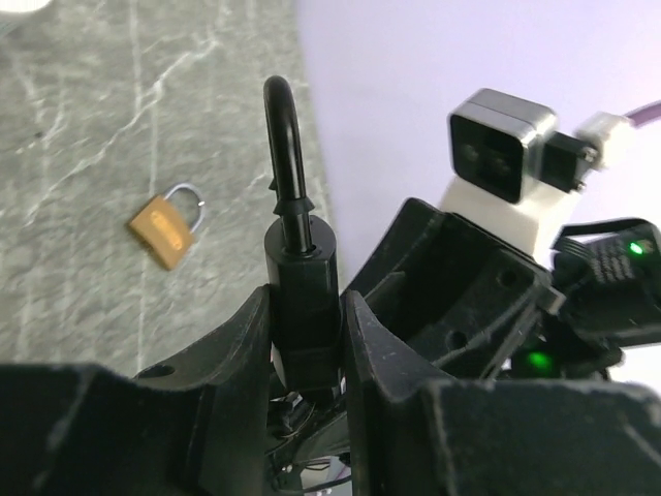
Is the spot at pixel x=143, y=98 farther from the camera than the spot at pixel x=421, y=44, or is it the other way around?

The spot at pixel x=421, y=44.

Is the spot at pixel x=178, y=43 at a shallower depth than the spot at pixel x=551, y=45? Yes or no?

Yes.

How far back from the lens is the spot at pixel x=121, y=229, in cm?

Roughly 39.9 centimetres.

